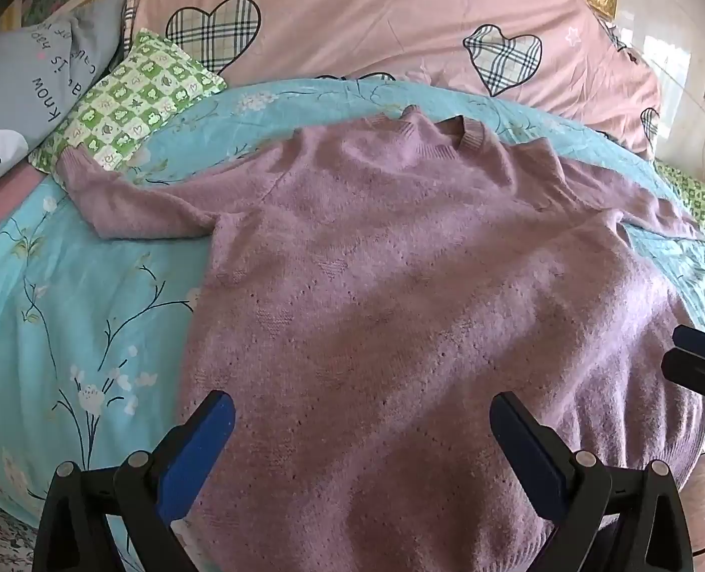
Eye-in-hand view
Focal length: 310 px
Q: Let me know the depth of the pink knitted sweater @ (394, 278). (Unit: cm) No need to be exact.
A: 22 cm.
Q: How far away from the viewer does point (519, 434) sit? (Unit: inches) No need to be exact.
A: 3 in.
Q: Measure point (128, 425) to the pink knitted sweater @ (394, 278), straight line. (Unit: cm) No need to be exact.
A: 22 cm.
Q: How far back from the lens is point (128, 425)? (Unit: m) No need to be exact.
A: 0.16 m.
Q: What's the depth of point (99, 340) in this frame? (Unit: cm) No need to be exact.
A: 19 cm.
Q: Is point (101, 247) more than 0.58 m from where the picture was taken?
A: No.
